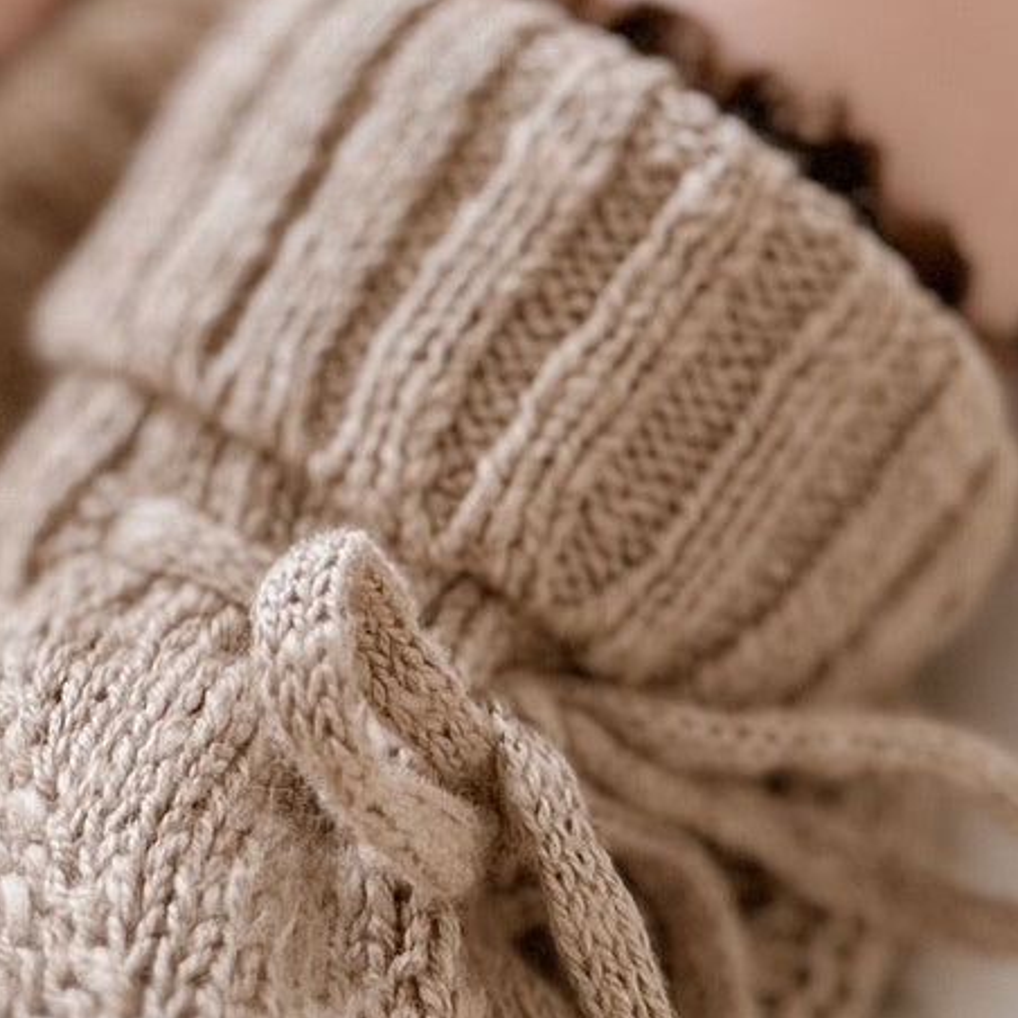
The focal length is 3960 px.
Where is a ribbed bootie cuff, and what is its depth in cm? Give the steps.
Pixel: (550, 336)
Endpoints: (161, 118), (987, 575)
Apparent span = √((987 - 161)² + (575 - 118)²) = 944 px
Physical span ≈ 6.6 cm
Depth = focal length × physical span / apparent span = 3960 × 6.6 / 944 = 27.7 cm
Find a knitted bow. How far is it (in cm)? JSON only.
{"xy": [631, 769], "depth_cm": 27.3}
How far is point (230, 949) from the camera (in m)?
0.249
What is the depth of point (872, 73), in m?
0.290
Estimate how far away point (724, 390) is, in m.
0.274
